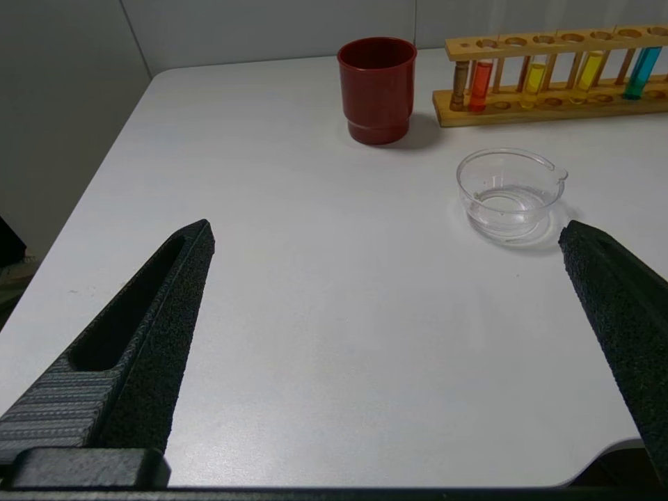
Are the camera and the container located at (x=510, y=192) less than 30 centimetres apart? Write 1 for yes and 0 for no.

0

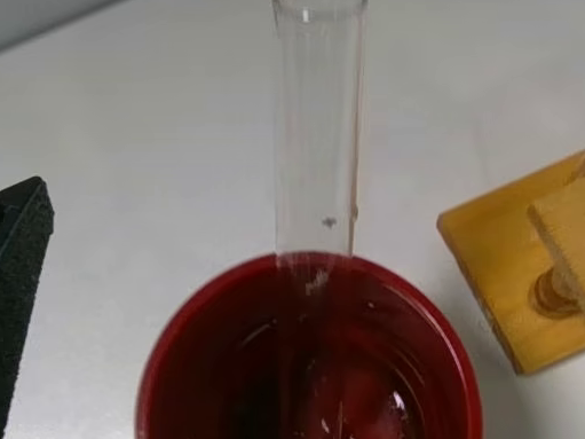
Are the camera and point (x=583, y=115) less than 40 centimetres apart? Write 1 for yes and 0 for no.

1

